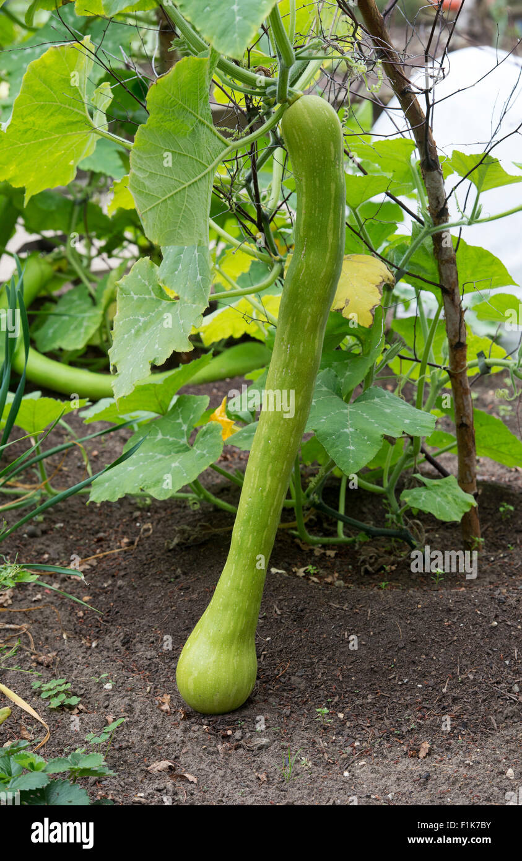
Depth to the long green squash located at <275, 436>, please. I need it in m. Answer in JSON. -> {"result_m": 1.14}
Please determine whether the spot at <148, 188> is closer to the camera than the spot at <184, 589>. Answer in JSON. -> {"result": true}
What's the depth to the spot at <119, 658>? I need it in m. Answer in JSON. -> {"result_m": 1.29}
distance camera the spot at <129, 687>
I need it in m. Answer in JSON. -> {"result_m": 1.23}
